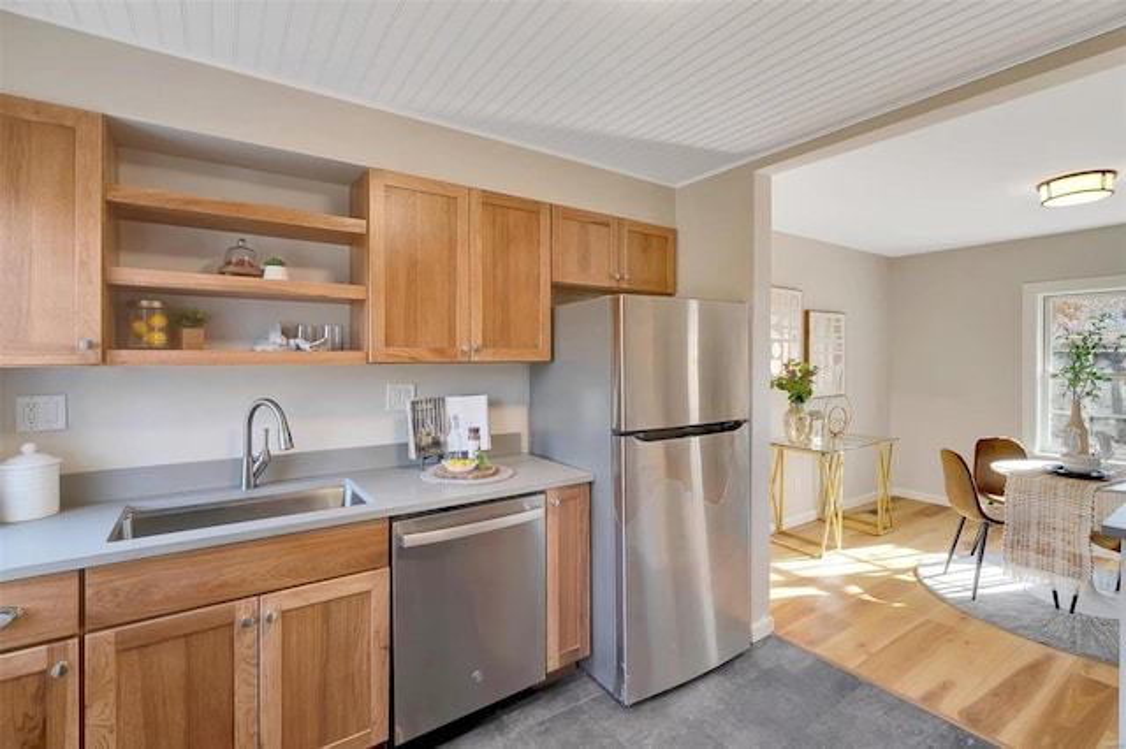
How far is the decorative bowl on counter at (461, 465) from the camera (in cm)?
204.3
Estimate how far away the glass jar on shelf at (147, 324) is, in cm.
168.0
